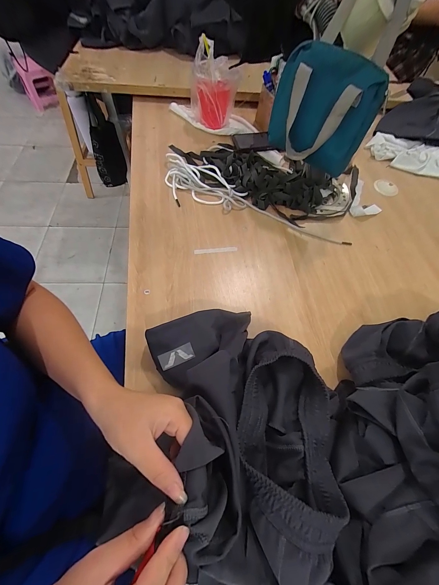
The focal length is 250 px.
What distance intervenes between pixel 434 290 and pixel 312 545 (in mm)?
543

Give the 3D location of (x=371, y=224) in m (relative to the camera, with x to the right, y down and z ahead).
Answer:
(0.387, -0.173, 0.626)

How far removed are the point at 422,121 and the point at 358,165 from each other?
0.360m

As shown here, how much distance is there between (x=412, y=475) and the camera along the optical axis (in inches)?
11.96

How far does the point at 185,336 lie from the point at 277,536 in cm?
25.7

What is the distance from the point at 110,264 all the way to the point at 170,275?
105.1 centimetres

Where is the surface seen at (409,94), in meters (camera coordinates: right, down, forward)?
(0.690, -0.719, 0.895)

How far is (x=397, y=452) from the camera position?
32.3 centimetres

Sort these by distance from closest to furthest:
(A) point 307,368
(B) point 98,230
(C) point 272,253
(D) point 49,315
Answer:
(D) point 49,315 → (A) point 307,368 → (C) point 272,253 → (B) point 98,230

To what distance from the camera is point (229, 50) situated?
2.887ft

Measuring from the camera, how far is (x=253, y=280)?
530 mm

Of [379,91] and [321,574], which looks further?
[379,91]

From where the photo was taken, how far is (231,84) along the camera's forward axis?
0.690m

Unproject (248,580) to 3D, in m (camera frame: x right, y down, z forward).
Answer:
(0.028, 0.281, 0.241)

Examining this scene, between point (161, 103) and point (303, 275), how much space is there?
29.71 inches

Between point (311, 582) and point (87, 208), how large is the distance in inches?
74.99

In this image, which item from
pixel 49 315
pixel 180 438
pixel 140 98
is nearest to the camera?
pixel 180 438

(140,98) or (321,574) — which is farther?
(140,98)

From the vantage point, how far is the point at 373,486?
30.9cm

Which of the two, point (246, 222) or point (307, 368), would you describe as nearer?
point (307, 368)

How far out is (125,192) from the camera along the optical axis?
167.5 centimetres

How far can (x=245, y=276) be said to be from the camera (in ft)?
1.744

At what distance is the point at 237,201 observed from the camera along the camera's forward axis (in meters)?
0.628
